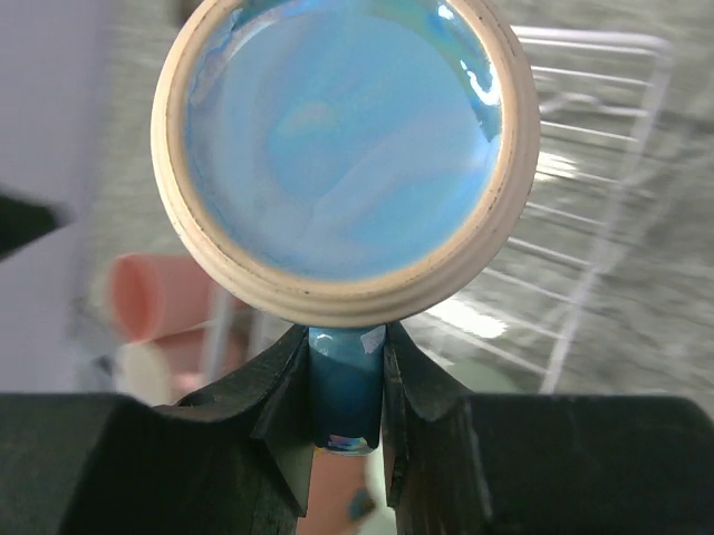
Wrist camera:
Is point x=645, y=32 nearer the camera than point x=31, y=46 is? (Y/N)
Y
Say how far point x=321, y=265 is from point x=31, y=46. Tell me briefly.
Taking depth into account, point x=321, y=265 and point x=31, y=46 are 27.7 inches apart.
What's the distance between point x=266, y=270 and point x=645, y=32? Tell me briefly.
The vector from point x=266, y=270 to point x=645, y=32 has a length of 12.7 inches.
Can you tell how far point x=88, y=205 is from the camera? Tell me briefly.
Point x=88, y=205 lies at roughly 27.2 inches from the camera.
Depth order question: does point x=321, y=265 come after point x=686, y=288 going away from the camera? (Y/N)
N
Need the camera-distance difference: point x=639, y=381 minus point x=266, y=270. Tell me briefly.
Measured from the camera, point x=639, y=381 sits behind point x=266, y=270 by 8.4 inches.
